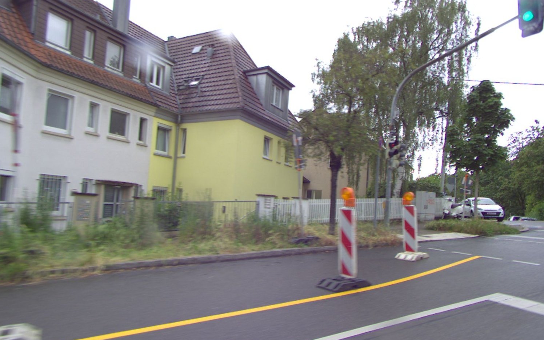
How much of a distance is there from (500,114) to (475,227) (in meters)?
4.51

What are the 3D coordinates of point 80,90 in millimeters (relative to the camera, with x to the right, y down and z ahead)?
(-7430, -2981, 13699)

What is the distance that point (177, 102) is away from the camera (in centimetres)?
1837

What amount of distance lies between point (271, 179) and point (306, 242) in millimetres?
10918

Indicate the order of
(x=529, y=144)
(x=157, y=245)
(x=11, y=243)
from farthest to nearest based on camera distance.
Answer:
(x=529, y=144) → (x=157, y=245) → (x=11, y=243)

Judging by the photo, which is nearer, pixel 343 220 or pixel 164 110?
pixel 343 220

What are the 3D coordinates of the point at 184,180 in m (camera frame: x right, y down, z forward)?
(-4.41, 0.52, 17.77)

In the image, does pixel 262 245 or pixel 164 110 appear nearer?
pixel 262 245

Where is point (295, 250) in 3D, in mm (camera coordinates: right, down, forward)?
(538, 1841, 8531)

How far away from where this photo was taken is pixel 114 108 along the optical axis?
602 inches

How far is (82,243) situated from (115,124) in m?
12.0

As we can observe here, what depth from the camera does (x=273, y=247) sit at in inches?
322

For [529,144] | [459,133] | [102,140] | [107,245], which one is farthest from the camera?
[529,144]

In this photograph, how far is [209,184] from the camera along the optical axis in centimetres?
1701

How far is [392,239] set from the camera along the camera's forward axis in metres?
10.3

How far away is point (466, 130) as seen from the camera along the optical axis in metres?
15.3

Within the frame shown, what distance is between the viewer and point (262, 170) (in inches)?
744

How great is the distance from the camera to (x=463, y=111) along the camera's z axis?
1479 cm

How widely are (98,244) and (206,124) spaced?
11165 mm

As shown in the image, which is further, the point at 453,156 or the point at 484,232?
the point at 453,156

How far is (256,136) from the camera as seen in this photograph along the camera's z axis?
60.1 feet

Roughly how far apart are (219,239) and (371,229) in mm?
4670

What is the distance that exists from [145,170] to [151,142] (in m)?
1.36
